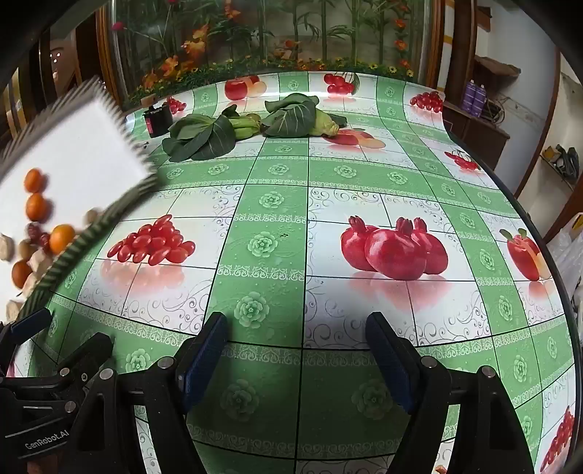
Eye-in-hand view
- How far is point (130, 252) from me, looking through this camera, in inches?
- approximately 6.1 in
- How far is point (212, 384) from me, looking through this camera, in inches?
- approximately 4.0 in
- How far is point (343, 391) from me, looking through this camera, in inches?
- approximately 3.9 in
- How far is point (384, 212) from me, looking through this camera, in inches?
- approximately 7.0 in
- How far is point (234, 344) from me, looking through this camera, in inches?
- approximately 4.5 in
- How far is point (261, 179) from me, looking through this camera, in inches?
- approximately 8.1 in
